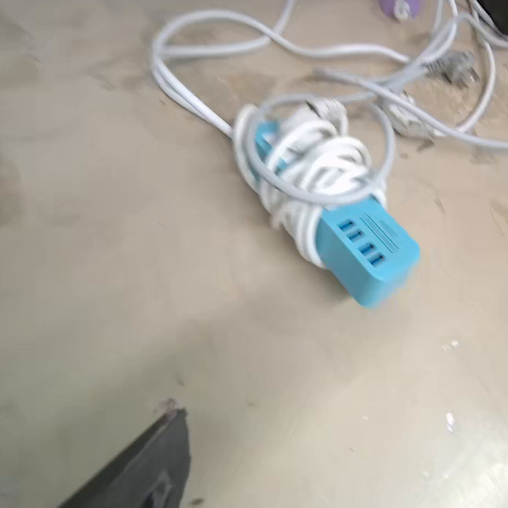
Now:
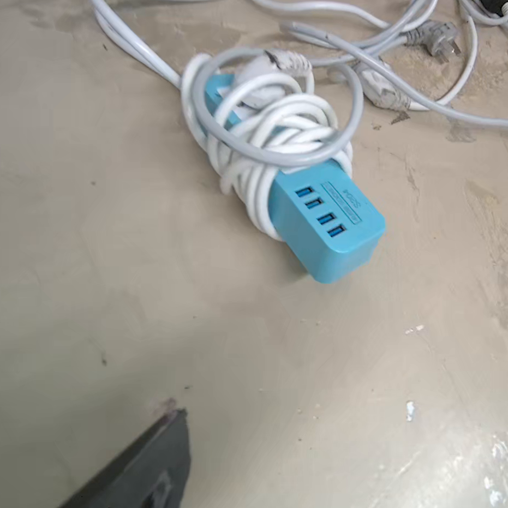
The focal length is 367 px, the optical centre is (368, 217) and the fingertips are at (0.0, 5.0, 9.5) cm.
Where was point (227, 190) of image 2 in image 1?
[277, 226]
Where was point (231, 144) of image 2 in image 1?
[281, 188]
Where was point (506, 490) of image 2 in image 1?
out of view
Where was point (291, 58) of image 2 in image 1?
[328, 105]
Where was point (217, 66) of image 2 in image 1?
[263, 115]
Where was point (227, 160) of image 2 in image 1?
[277, 201]
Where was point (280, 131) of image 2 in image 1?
[322, 173]
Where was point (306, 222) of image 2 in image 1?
[350, 253]
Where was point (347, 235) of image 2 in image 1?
[387, 263]
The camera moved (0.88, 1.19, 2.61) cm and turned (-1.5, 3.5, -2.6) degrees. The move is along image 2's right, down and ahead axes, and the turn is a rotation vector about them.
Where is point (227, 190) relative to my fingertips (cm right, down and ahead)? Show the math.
In image 1: (277, 226)
Lens distortion: small
Without the rotation = (277, 226) rotated by (1.5, -3.5, 2.6) degrees = (253, 212)
Shift in x = 253 - 227 = 26 px
Pixels from centre = 253 - 368 = -115 px
Depth = (focal length * move right - pixels from centre * move ahead) / shift = (367 * 0.88 - (-115) * 2.61) / 26 = (322.96 - (-300.15)) / 26 = 623.11 / 26 = 24.0 cm
Right of the camera = (x - centre x) * depth / focal length = (227 - 368) * 24.0 / 367 = -9.2 cm
Down from the camera = (y - centre y) * depth / focal length = (190 - 217) * 24.0 / 367 = -1.8 cm
From the fingertips = (right, down, depth) - fingertips = (-9.2, -1.8, 24.0) - (0.0, 5.0, 9.5) = (-9.2, -6.8, 14.5) cm
If I closed now, would that point be between the fingertips? no
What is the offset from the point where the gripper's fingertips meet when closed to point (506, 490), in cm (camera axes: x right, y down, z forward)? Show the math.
In image 1: out of view, so can't triangulate
Estimated depth ~ 23.7 cm
Right of the camera ~ 9.0 cm
Down from the camera ~ 16.5 cm
From the fingertips = (right, down, depth) - fingertips = (9.0, 16.5, 23.7) - (0.0, 5.0, 9.5) = (9.0, 11.5, 14.2) cm
If I closed now, would that point be between the fingertips? no
